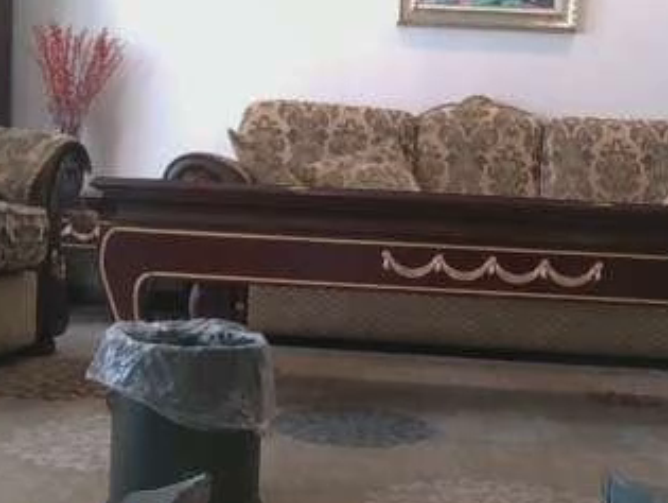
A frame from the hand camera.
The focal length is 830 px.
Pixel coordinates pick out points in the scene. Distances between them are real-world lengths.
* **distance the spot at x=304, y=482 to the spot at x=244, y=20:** 288 cm.
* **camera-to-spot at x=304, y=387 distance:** 222 cm.
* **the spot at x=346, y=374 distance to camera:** 244 cm.
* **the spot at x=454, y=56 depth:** 376 cm.
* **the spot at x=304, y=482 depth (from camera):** 138 cm.
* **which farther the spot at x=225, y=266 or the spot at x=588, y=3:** The spot at x=588, y=3.
